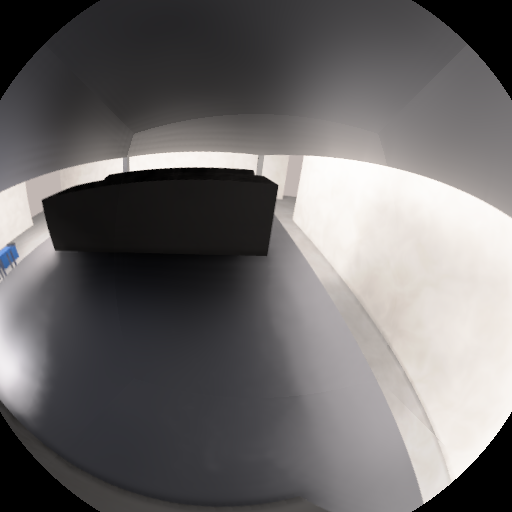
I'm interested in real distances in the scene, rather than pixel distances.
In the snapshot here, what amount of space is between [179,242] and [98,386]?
49.5 cm

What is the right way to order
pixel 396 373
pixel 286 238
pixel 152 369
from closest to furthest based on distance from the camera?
pixel 152 369 → pixel 286 238 → pixel 396 373

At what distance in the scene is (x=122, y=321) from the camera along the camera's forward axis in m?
0.322

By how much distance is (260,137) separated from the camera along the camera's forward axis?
0.319m

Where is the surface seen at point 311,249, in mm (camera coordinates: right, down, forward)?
(1013, -119, 3192)

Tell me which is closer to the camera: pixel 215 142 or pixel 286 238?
pixel 215 142

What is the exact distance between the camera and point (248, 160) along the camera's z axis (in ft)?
18.855

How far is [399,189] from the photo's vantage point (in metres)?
1.385

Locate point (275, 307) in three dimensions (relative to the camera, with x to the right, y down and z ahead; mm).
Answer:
(49, 130, 441)

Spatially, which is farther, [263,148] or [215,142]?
[263,148]

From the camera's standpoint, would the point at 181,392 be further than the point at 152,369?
No

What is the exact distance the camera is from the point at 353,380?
0.875ft

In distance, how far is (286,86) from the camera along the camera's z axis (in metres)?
0.070

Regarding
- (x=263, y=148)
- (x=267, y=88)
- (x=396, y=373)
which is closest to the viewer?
(x=267, y=88)

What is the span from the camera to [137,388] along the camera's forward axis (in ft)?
0.683

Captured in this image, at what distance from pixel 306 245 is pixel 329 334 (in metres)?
3.064

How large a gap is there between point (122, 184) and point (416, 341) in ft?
7.558

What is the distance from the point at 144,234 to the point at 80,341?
1.337 ft

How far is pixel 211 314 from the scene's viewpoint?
15.60 inches

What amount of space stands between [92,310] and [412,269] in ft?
7.064

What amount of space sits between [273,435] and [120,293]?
1.594 ft

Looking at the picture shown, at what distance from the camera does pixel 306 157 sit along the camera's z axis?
3604 mm

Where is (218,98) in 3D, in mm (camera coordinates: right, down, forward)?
(-29, -120, 99)
